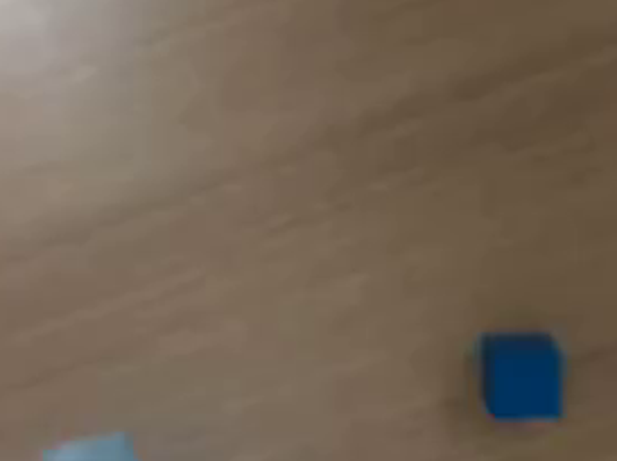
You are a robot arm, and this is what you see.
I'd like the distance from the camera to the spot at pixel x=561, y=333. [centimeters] 51.3cm
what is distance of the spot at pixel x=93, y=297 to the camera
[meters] 0.508m
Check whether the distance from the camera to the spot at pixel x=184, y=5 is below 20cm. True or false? false
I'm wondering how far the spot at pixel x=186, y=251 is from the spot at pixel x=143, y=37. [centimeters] 7.9cm
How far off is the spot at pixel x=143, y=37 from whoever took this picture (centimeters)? 49.5cm
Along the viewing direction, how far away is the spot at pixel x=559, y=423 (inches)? 20.4in
